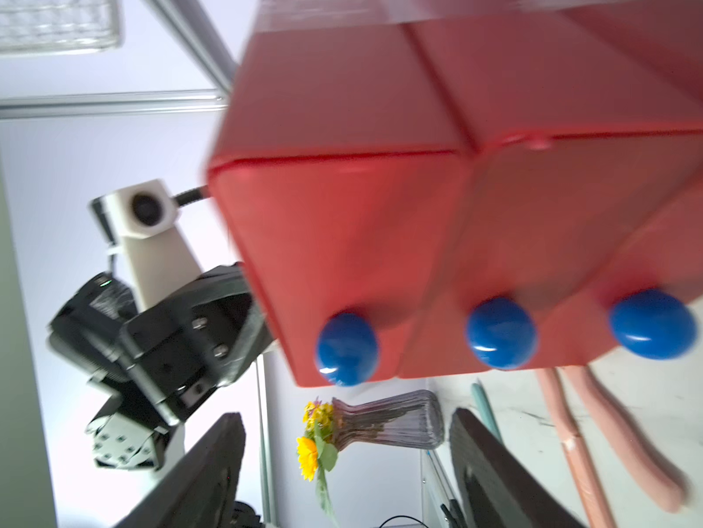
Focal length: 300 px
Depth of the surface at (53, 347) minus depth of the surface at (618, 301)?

8.9 cm

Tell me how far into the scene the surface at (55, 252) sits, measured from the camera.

66.0 cm

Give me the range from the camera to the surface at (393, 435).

59.5 cm

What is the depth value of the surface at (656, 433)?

18.8 cm

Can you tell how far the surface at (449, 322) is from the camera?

16.0 cm

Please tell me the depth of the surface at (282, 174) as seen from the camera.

7.8 cm

